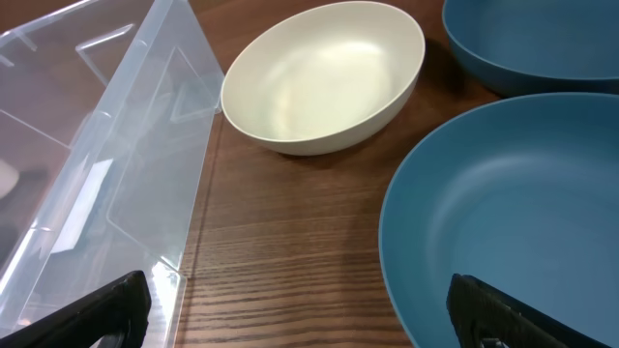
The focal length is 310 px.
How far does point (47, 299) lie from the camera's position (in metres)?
0.150

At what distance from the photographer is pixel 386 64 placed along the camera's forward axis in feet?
1.074

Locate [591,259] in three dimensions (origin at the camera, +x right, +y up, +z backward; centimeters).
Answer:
(16.9, -5.2, -18.5)

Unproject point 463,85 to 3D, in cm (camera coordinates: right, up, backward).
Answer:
(14.6, 8.1, -28.9)

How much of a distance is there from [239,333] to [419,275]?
0.132 m

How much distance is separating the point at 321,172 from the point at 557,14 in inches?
10.98

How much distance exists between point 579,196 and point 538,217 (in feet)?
0.102

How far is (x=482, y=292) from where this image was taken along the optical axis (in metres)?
0.080

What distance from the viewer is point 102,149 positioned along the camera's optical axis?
0.189 meters

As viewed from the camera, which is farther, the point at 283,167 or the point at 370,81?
the point at 370,81

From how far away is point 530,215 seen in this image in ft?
0.684

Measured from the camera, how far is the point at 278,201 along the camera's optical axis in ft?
0.917

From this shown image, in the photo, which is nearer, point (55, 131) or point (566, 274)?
point (566, 274)

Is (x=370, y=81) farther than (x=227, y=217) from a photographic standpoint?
Yes

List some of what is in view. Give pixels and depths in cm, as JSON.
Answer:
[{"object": "dark blue bowl", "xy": [512, 213], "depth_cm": 21.3}]

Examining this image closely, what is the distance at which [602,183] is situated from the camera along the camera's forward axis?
8.14 inches

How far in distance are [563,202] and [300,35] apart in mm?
300

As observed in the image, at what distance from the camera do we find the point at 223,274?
255 millimetres
